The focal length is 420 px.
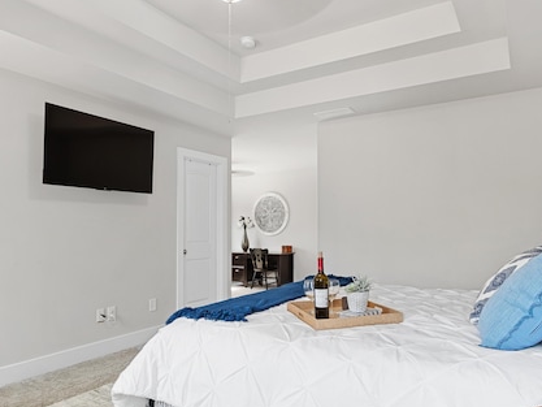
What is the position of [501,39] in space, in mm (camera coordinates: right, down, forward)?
(1761, -1247, 3297)

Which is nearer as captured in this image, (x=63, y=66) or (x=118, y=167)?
(x=63, y=66)

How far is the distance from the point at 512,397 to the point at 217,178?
14.2 ft

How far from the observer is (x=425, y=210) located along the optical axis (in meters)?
4.11

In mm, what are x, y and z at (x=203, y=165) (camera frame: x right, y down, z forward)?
(-813, -445, 5094)

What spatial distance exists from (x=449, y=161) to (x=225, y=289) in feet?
9.83

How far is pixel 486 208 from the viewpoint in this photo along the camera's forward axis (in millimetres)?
3835

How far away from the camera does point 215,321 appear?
2.03 meters

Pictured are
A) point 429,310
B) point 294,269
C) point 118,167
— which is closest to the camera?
point 429,310

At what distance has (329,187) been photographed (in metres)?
4.68

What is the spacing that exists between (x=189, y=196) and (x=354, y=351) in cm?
356

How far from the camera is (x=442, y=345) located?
1.63 metres

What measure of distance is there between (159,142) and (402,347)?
348 cm

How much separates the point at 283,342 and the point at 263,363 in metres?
0.12

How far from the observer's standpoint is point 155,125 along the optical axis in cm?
438

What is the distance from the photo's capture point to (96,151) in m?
3.61

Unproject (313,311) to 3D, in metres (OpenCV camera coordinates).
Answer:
(0.22, 0.54, 2.09)

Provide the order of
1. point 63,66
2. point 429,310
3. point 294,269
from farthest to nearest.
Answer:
point 294,269 > point 63,66 > point 429,310

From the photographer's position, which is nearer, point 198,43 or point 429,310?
point 429,310

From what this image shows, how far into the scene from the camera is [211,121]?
4608 mm

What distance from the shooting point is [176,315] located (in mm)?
2245

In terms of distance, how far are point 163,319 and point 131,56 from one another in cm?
256

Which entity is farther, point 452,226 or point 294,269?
point 294,269
